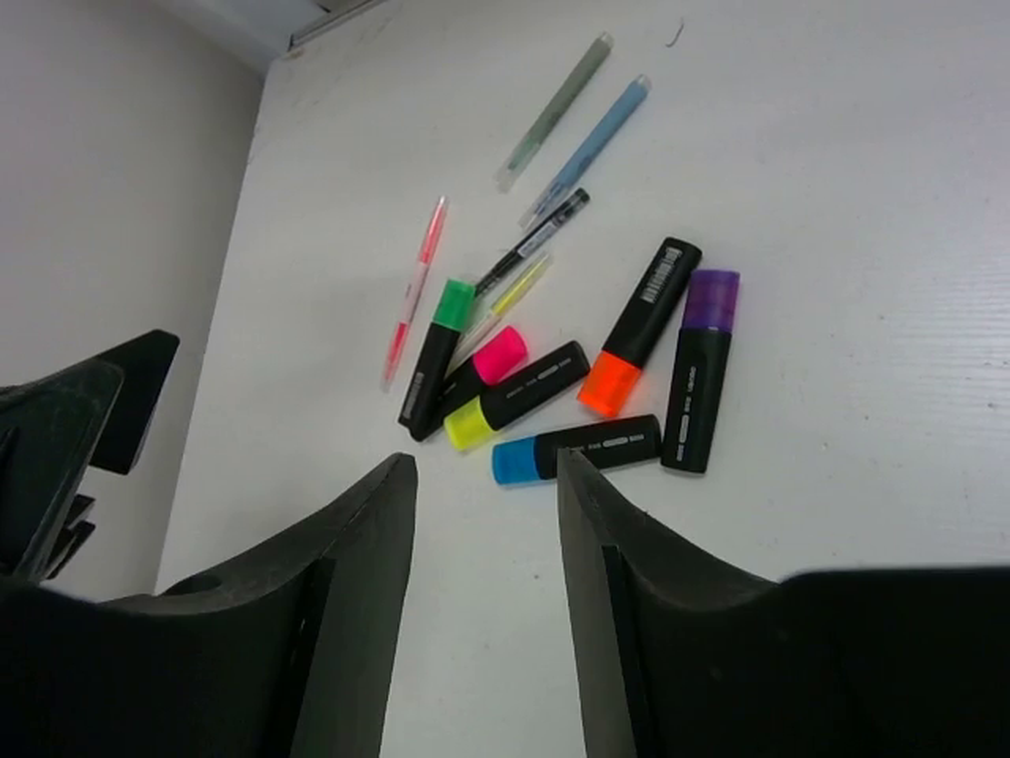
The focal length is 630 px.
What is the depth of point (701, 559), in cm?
8.3
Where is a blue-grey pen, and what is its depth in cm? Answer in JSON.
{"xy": [636, 93], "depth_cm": 38.3}
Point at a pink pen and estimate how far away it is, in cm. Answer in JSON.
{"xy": [436, 221], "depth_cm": 47.7}
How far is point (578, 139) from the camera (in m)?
0.412
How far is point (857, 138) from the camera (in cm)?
30.5
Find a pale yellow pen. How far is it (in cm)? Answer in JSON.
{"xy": [542, 259], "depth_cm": 40.4}
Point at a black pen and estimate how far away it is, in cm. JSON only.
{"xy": [548, 228], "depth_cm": 40.4}
